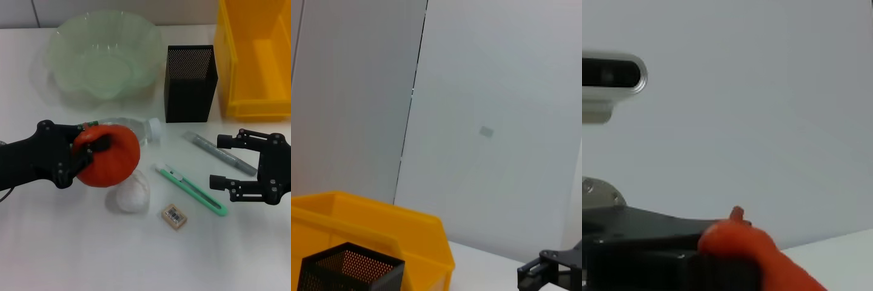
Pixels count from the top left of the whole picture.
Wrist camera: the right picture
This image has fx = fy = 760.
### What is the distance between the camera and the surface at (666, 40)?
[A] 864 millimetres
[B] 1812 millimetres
A

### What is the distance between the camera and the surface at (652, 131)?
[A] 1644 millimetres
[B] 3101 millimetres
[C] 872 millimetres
C

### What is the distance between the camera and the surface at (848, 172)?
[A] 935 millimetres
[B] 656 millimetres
A

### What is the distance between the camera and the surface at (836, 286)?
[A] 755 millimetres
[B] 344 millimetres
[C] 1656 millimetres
A

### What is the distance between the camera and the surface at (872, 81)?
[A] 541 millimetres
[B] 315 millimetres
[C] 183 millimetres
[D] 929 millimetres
D

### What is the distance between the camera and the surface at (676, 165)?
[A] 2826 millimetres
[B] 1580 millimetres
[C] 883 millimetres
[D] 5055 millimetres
C

